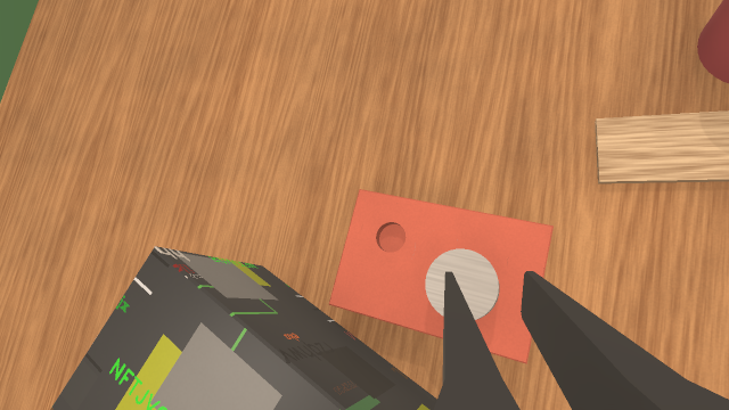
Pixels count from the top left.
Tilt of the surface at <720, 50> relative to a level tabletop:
90 deg
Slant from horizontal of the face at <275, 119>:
0 deg
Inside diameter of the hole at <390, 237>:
12 mm
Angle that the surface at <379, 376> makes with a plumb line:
0 deg
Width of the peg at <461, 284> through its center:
25 mm
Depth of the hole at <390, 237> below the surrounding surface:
5 mm
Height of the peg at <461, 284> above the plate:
13 mm
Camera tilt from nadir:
22 deg
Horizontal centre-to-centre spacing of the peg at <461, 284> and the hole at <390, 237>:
34 mm
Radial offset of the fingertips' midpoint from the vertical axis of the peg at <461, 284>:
10 mm
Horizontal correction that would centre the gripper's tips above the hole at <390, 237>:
43 mm
